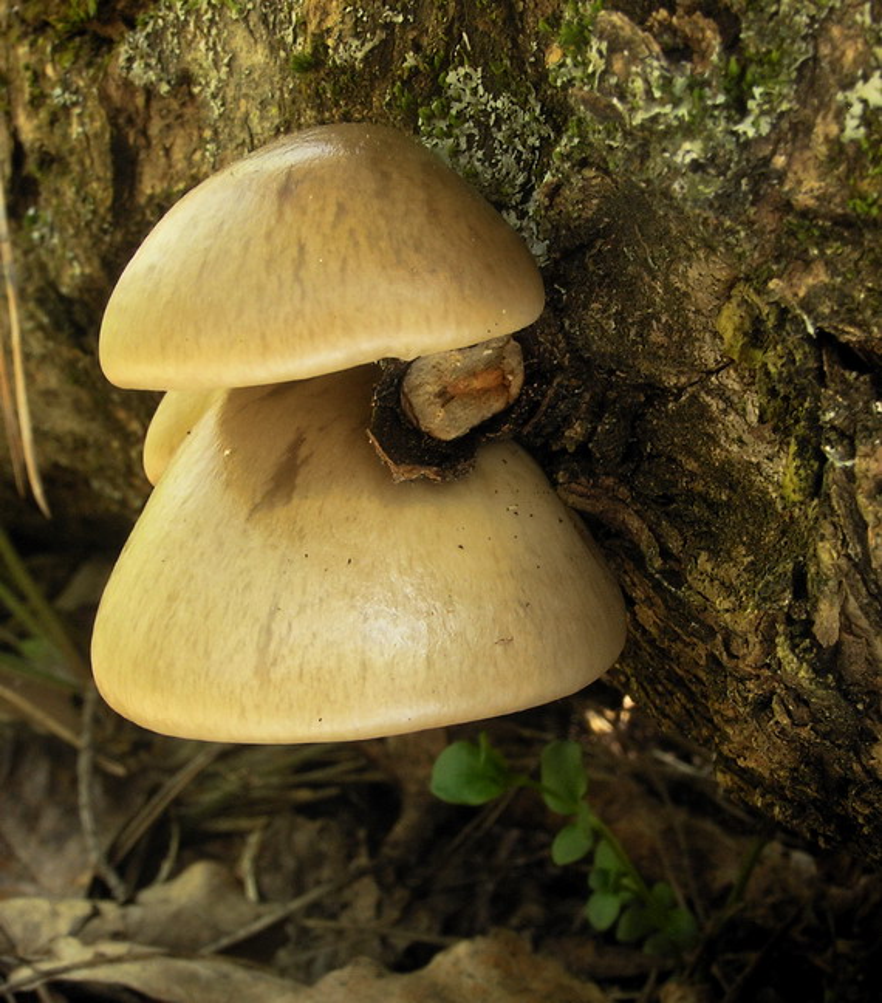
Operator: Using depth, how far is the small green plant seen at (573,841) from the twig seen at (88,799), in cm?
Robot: 12
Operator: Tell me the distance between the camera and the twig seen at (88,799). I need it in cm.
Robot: 30
